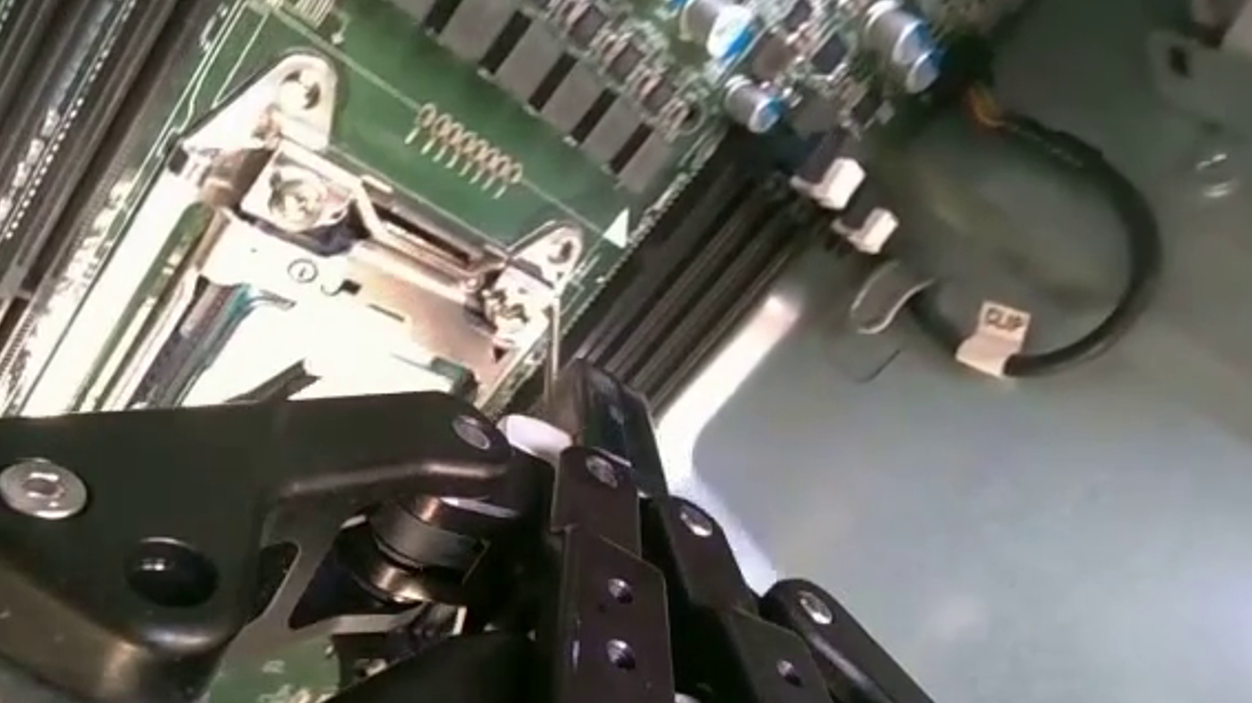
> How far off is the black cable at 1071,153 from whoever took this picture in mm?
160
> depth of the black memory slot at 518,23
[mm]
120
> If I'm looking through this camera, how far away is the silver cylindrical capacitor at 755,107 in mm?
150
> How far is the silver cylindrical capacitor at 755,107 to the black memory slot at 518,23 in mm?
49
